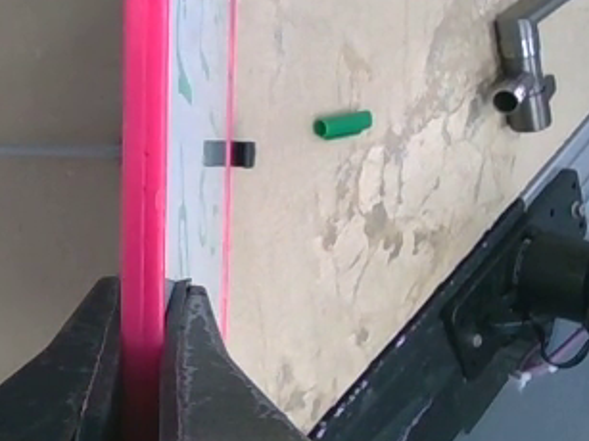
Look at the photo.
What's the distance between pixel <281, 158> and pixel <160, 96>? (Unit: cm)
roughly 36.4 cm

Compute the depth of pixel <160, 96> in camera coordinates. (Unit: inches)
roughly 4.3 in

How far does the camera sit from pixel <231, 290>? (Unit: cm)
roughly 46.1 cm

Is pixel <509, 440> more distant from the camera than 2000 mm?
nope

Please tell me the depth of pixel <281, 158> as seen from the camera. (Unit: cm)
roughly 47.2 cm

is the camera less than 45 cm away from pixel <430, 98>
nope

